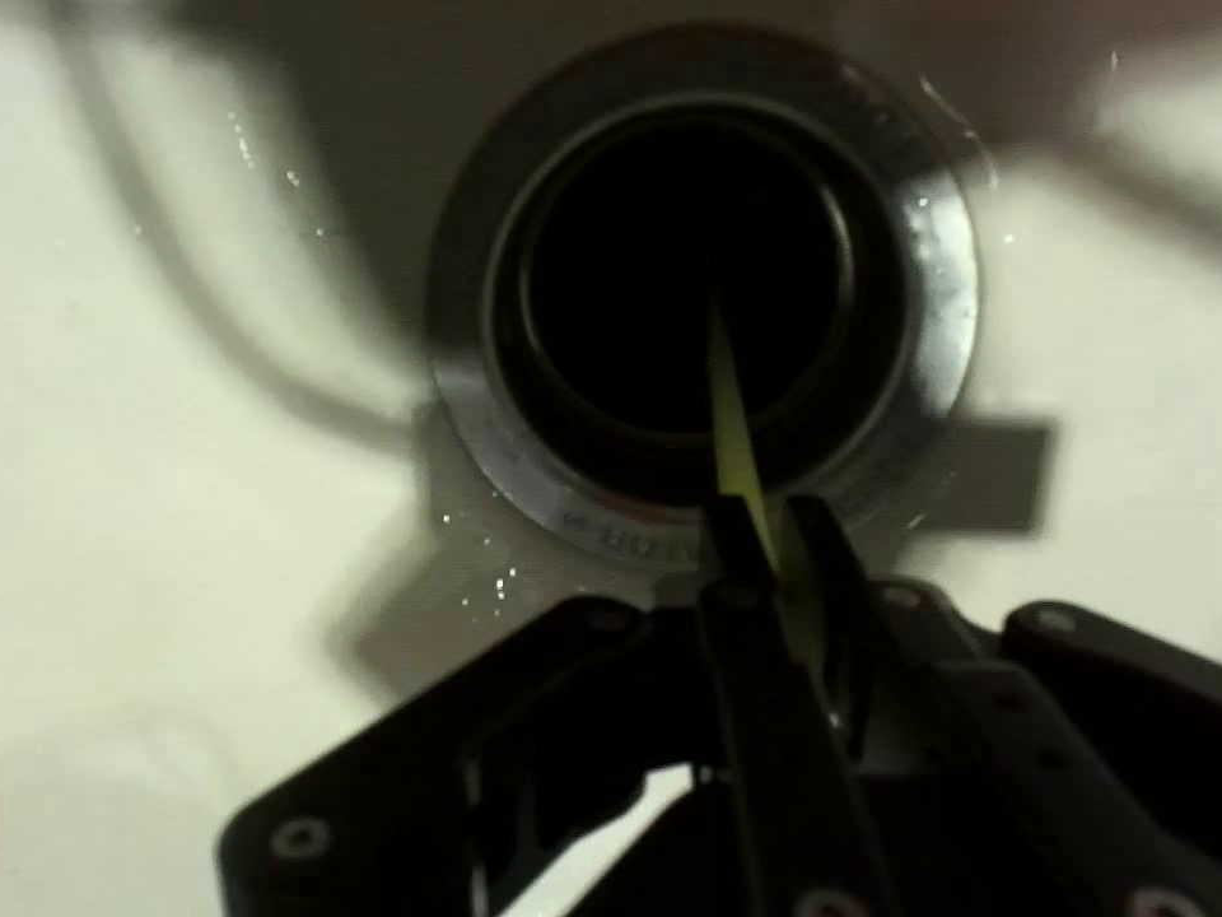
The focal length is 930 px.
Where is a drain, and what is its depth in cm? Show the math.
Position in the image: (947, 292)
Endpoints: (430, 364), (969, 217)
Span in the image = sqrt((969 - 430)^2 + (364 - 217)^2) = 559 px
Physical span ≈ 11.3 cm
Depth = focal length * physical span / span in the image = 930 * 11.3 / 559 = 18.8 cm
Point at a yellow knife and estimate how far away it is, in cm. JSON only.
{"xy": [735, 441], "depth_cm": 18.4}
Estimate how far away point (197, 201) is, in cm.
18.2
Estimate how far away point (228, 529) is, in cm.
20.6
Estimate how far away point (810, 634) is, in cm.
14.4
